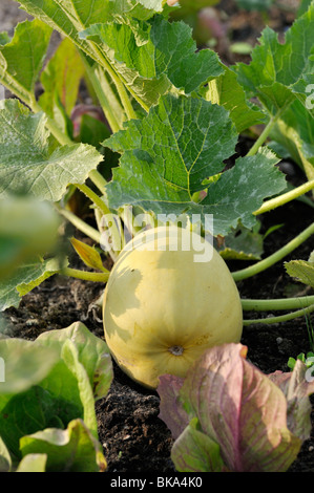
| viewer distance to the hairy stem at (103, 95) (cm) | 141.0 |
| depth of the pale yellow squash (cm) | 112.7 |
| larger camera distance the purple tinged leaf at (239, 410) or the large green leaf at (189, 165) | large green leaf |
